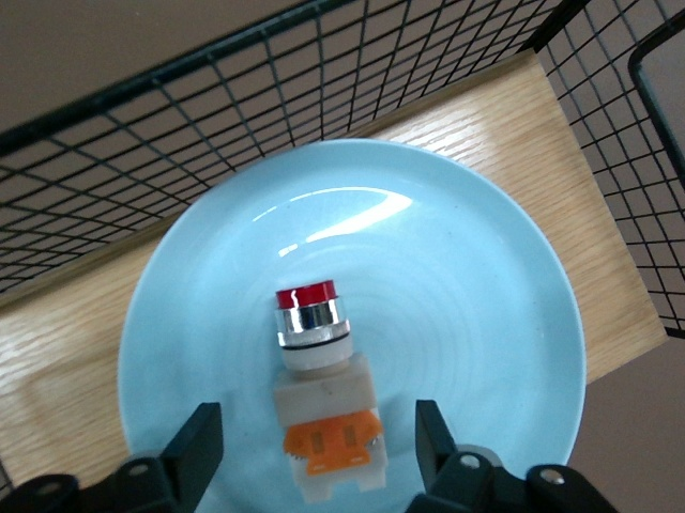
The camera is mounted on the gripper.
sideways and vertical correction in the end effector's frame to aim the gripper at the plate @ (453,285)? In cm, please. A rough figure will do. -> 6 cm to the right; 5 cm up
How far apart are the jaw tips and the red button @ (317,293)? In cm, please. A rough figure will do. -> roughly 5 cm
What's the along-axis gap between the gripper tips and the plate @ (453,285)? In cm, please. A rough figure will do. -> roughly 3 cm
